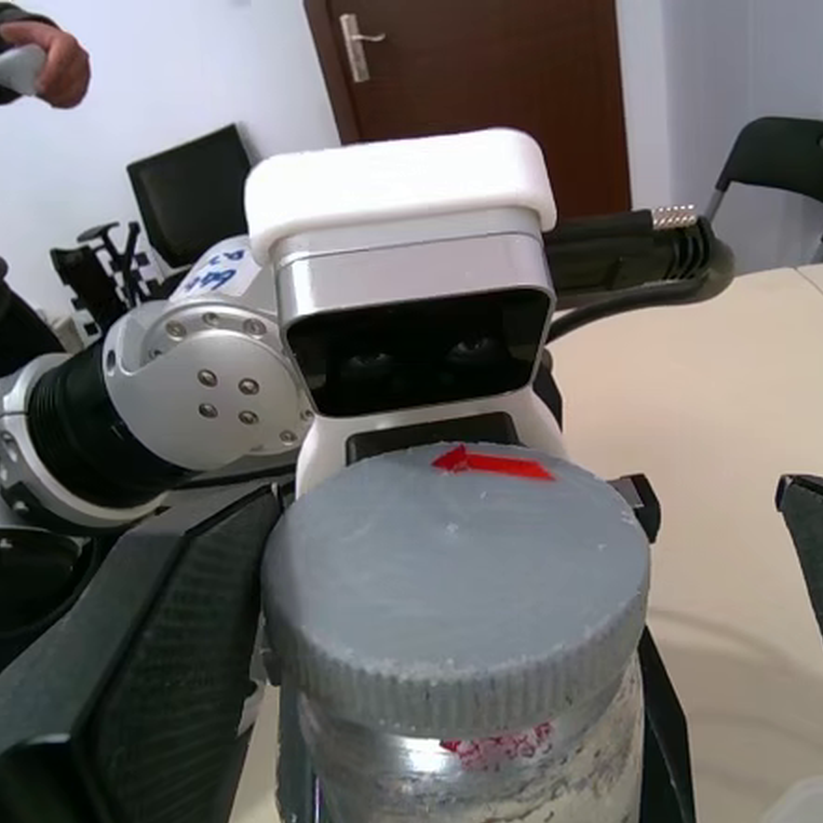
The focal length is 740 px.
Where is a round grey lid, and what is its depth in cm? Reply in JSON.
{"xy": [457, 591], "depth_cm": 7.8}
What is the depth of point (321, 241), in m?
0.10
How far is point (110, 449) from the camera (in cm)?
23.0
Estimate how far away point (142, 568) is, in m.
0.07
